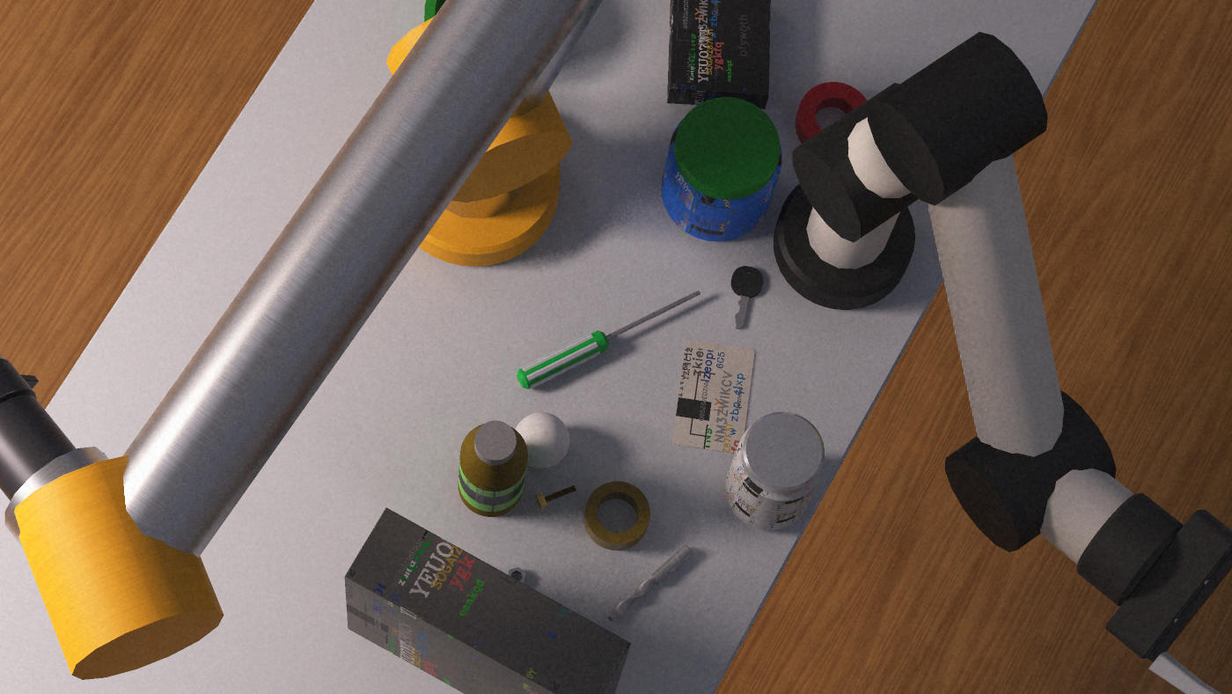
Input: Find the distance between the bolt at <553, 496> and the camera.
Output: Its depth is about 7.5 feet.
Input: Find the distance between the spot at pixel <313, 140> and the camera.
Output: The depth is 7.8 feet.
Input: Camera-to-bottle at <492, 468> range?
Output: 7.2 feet or so.
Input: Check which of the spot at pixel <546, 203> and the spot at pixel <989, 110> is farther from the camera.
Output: Farther: the spot at pixel <546, 203>
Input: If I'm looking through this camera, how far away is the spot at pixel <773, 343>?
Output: I'd say 7.7 feet.
